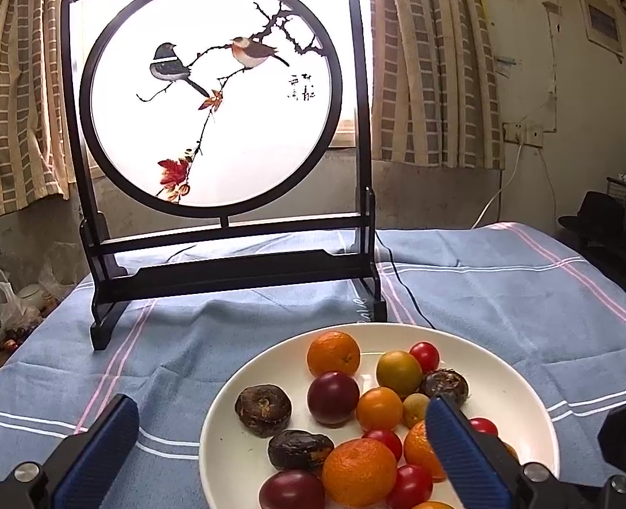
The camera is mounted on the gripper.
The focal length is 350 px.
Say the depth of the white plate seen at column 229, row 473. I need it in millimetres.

193 millimetres

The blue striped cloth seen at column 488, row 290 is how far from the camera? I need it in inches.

18.1 inches

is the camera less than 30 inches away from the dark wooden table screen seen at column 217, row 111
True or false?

True

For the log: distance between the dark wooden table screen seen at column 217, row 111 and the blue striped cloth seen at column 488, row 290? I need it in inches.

16.6 inches

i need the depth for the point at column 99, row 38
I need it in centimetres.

29.0 centimetres

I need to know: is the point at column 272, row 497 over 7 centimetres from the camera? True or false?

True

